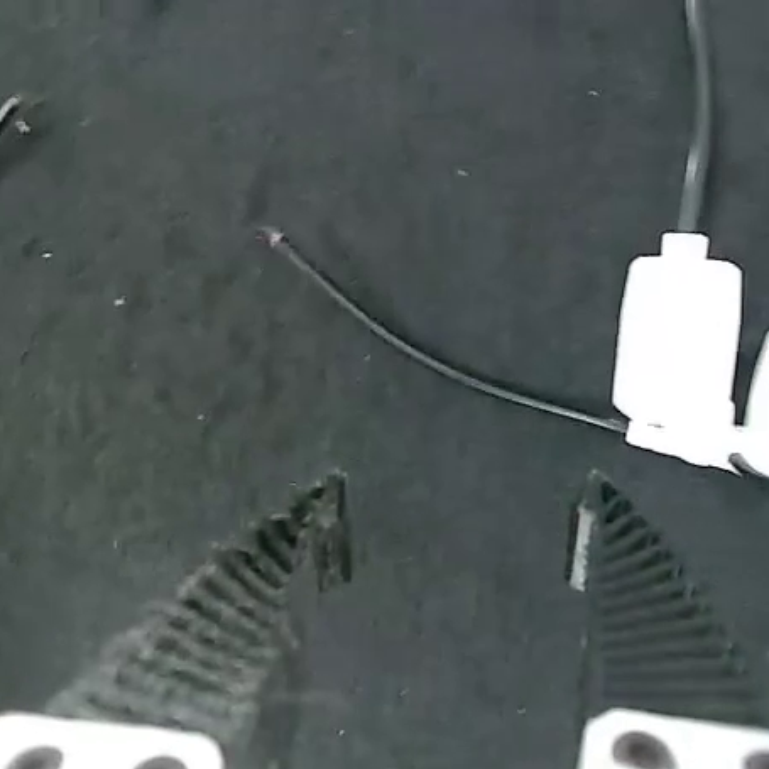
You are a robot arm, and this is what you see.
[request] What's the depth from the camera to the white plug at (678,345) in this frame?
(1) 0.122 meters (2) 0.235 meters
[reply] 2
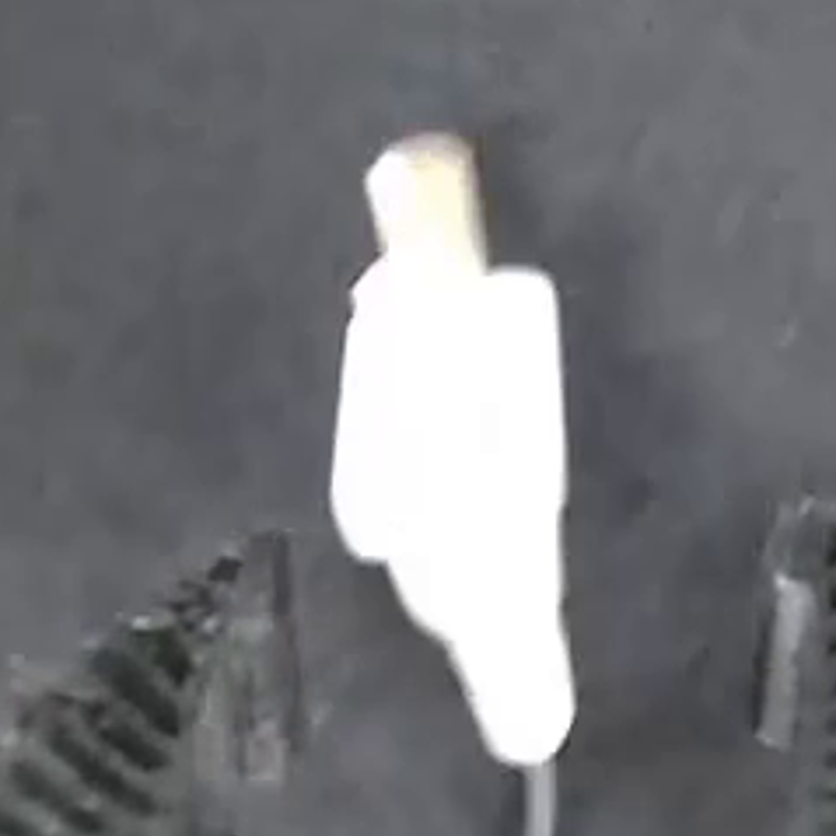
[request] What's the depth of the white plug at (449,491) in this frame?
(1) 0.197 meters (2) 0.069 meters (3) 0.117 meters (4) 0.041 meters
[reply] 3
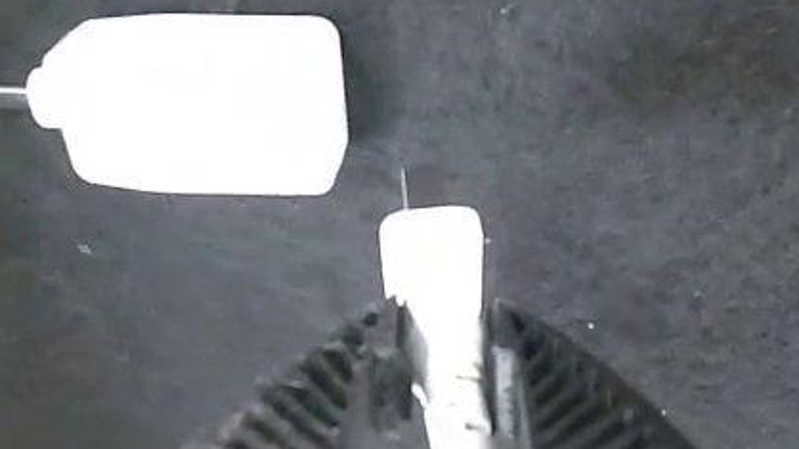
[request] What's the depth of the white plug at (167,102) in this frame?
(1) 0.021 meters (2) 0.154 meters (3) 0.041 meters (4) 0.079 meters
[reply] 2
